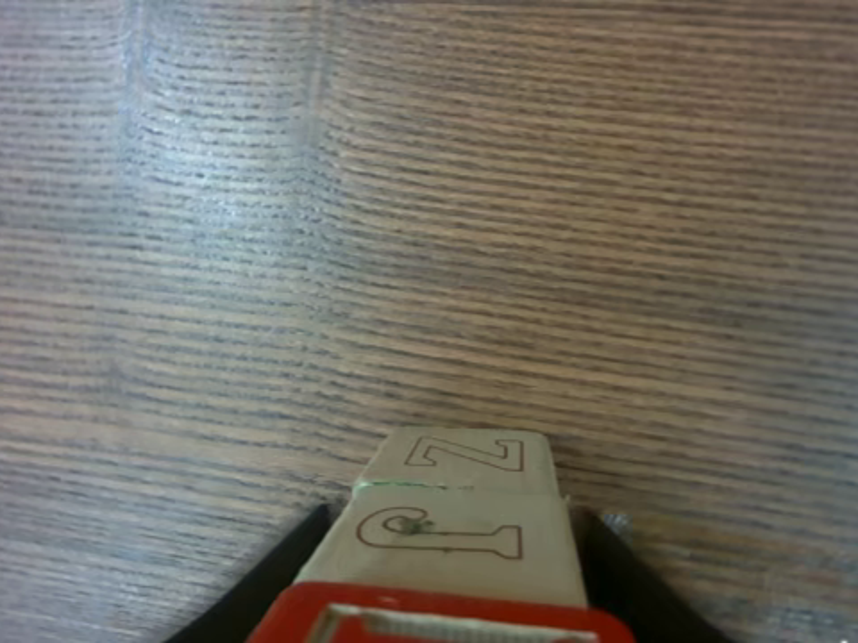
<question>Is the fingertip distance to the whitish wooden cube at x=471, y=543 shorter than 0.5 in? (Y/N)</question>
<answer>N</answer>
